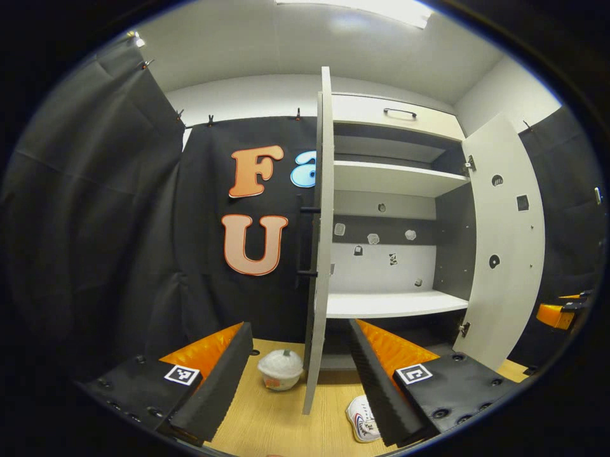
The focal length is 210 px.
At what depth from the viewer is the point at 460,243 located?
562mm

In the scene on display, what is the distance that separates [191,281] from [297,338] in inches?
25.04

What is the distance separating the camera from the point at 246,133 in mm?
1021

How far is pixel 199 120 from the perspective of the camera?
1058 millimetres

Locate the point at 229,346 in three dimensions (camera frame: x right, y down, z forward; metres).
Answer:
(-0.047, 0.084, 0.100)

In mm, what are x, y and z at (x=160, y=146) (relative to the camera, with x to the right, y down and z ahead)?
(-752, -490, 783)

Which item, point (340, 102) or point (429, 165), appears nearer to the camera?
point (340, 102)

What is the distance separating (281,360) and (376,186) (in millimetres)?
742

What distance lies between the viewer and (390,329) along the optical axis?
26.77 inches

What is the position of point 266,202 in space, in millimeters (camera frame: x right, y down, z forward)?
(-187, -143, 971)

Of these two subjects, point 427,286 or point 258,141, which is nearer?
point 427,286

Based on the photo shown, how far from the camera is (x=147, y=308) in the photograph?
620 millimetres

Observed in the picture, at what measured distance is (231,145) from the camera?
1008 millimetres

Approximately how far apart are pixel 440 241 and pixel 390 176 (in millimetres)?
398

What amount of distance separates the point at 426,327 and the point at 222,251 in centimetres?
104.3

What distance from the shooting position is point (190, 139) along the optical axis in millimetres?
991

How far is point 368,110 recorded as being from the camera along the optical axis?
1.800 feet

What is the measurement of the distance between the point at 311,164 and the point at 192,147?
2.367 feet

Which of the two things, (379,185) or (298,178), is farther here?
(298,178)

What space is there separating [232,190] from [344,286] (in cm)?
74.3

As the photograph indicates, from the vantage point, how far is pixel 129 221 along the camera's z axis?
2.018ft
